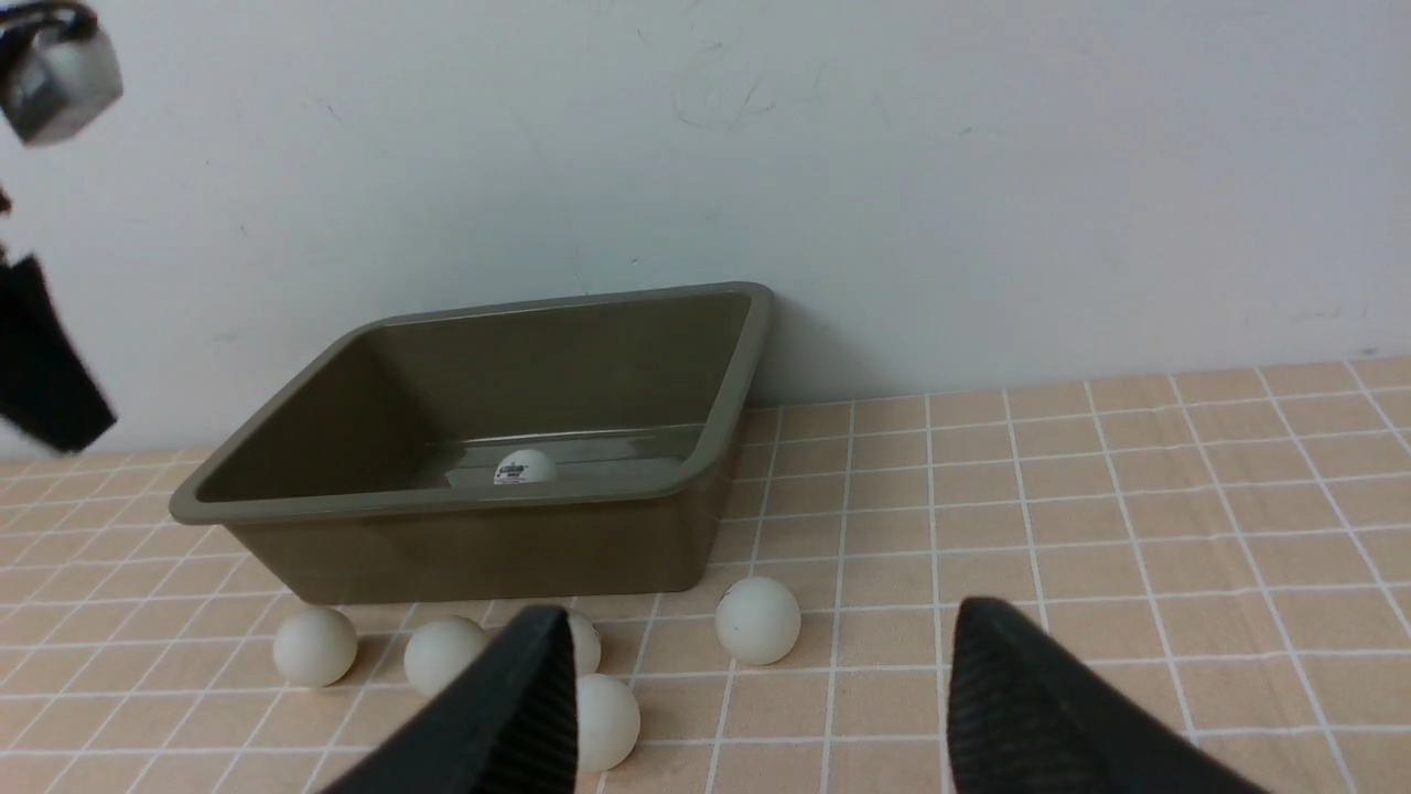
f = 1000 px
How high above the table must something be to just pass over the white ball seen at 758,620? Its top is 3.8 cm up.
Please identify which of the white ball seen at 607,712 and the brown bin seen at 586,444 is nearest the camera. The nearer one is the white ball.
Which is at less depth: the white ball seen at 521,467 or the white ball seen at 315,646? It looks like the white ball seen at 315,646 is nearer.
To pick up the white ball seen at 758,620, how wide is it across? It's about 3.9 cm across.
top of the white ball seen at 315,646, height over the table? It reaches 3.5 cm.
